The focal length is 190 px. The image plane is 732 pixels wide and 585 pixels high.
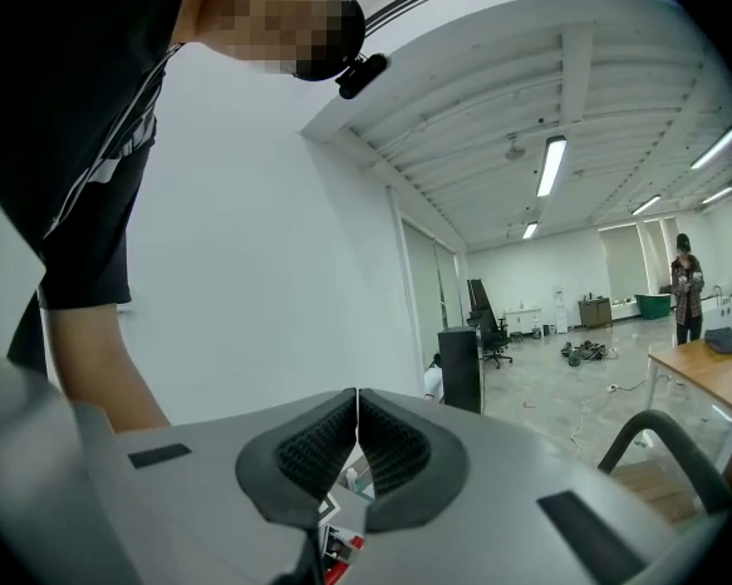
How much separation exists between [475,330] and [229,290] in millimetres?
1937

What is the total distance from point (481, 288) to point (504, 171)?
3.059 metres

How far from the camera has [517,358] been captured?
9.906ft

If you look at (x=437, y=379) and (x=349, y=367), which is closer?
(x=349, y=367)

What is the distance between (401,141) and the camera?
58.19 inches

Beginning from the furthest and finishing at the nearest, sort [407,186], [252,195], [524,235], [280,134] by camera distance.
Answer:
[524,235] > [407,186] > [280,134] > [252,195]

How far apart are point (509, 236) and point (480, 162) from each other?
2962mm

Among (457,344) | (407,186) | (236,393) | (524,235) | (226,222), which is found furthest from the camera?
(524,235)

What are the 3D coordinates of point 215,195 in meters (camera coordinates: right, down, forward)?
(-0.631, -0.417, 0.617)

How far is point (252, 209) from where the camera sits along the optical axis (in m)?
0.751

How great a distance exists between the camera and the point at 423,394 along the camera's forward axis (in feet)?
5.713

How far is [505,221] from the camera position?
3318 mm

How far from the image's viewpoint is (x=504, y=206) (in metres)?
2.745

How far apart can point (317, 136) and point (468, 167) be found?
1.774 meters

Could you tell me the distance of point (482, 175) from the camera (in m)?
1.981

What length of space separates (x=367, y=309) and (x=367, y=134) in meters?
1.518

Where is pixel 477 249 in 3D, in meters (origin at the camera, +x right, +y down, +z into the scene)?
(2.986, -1.163, 4.616)

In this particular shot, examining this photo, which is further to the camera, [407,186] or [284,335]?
[407,186]

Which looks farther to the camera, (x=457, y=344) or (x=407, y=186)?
(x=407, y=186)

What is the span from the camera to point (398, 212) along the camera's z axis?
1.897 meters

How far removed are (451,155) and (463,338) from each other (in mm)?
1914

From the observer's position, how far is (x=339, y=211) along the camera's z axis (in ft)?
4.017

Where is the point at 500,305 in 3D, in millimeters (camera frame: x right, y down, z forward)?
(3446, 322, 4299)
